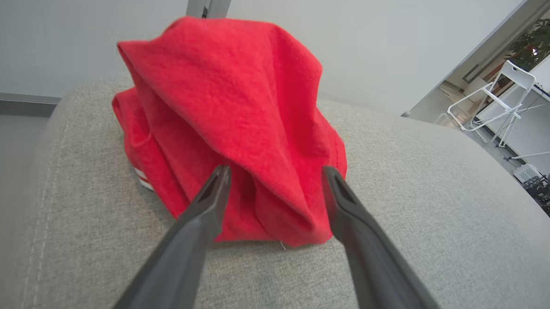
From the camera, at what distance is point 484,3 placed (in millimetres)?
717

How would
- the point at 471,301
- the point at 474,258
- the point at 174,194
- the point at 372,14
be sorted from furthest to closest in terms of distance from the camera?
the point at 372,14 → the point at 474,258 → the point at 471,301 → the point at 174,194

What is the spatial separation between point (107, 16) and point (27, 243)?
445 mm

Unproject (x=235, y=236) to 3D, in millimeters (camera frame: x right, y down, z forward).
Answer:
(-23, 48, 134)

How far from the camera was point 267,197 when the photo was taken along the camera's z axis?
0.120 metres

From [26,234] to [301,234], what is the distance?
186 millimetres

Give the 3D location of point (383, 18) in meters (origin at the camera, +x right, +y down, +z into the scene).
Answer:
(0.302, -0.379, 0.634)

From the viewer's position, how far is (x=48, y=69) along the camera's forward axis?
0.432 meters

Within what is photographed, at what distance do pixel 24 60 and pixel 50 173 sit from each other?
0.439 meters

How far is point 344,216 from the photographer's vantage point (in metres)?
0.081

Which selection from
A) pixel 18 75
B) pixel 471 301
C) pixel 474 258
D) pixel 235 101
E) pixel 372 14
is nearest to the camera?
pixel 235 101

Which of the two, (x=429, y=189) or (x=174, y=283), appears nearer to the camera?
(x=174, y=283)

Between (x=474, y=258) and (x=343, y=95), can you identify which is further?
(x=343, y=95)

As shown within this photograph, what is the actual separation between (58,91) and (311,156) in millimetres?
614

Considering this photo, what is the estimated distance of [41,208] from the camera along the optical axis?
150 mm

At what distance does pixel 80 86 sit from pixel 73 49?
297 millimetres

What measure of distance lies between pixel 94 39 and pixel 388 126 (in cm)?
60.1

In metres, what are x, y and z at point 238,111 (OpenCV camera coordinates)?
(-0.017, -0.020, 0.106)

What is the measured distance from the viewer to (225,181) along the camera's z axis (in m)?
0.098

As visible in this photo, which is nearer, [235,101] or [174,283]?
[174,283]

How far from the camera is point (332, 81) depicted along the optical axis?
2.490ft

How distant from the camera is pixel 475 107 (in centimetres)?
294.9

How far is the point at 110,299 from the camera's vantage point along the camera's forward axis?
0.400 feet
